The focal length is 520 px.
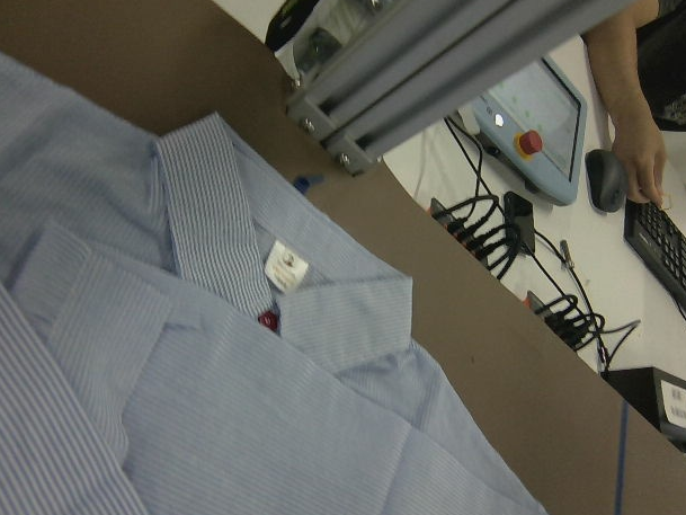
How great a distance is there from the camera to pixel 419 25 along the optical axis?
26.1cm

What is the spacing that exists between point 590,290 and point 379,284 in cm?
51.7

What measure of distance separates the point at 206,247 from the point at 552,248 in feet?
1.81

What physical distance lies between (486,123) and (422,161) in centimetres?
9.8

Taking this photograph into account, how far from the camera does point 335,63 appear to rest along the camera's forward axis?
300mm

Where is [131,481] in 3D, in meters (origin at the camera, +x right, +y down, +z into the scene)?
(-0.095, 0.101, 0.233)

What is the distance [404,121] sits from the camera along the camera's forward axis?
0.31m

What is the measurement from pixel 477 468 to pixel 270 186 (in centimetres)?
24.3

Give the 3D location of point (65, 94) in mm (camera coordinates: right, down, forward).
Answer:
(-137, -81, 260)

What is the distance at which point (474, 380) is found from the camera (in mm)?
394

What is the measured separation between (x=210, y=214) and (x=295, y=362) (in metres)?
0.10

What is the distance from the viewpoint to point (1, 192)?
0.23 m

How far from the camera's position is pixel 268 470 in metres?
0.27

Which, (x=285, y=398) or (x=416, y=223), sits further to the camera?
(x=416, y=223)

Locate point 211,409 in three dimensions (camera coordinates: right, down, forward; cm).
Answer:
(-6.6, 7.6, 26.2)

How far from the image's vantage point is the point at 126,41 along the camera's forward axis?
290 millimetres

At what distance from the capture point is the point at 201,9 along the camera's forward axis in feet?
1.06

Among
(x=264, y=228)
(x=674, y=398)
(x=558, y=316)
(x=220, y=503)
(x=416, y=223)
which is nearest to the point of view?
(x=220, y=503)

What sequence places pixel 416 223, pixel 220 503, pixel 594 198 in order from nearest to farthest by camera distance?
pixel 220 503, pixel 416 223, pixel 594 198

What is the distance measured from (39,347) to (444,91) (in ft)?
0.77

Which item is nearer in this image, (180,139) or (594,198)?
(180,139)

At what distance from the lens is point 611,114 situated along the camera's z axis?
3.088ft
